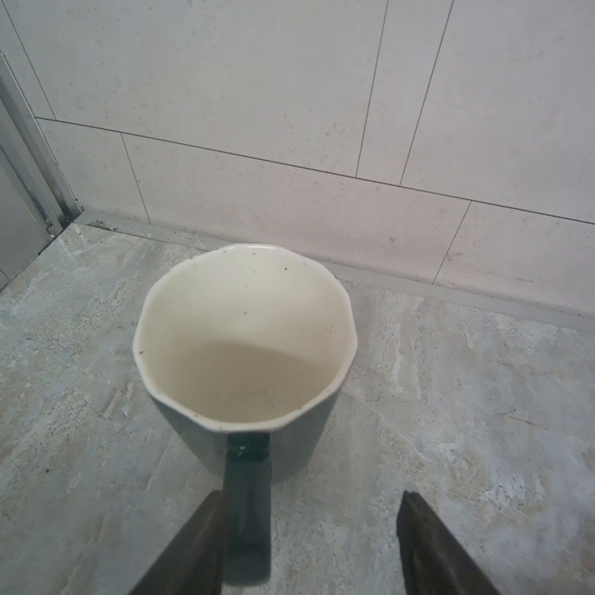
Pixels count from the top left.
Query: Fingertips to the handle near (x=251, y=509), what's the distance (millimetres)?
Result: 20 mm
